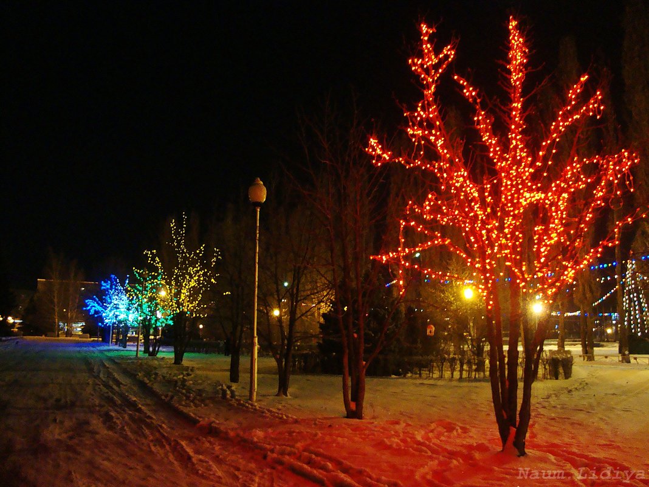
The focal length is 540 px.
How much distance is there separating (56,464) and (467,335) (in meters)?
25.8

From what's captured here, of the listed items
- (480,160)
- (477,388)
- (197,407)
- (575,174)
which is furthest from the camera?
(477,388)

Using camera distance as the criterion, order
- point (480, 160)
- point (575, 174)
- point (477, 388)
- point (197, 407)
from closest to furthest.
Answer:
point (575, 174) → point (480, 160) → point (197, 407) → point (477, 388)

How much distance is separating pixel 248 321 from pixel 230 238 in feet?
15.4

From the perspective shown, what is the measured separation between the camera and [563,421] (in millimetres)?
11156

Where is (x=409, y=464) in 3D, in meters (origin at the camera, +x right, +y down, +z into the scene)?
(1.12, 2.88, 7.07)

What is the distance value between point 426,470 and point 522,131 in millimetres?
5595

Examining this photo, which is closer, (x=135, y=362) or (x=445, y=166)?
(x=445, y=166)

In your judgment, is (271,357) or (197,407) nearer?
(197,407)

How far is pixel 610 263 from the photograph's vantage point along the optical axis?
4141cm

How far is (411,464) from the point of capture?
278 inches

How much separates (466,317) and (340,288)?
14940 millimetres

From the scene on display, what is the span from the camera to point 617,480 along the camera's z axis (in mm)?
6230

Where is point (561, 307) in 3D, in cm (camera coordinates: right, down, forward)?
(522, 142, 1189)

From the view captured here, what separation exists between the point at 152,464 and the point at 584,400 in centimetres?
1212

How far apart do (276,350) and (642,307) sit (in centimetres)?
4744

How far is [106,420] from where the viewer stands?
34.1ft

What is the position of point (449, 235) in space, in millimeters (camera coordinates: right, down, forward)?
(5375, -340, 23281)

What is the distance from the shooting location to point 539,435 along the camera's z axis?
9.36m

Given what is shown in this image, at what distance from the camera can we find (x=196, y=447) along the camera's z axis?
8.29 m

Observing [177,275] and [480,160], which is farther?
[177,275]

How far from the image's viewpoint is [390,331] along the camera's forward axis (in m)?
23.6

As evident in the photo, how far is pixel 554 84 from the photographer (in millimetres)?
24328
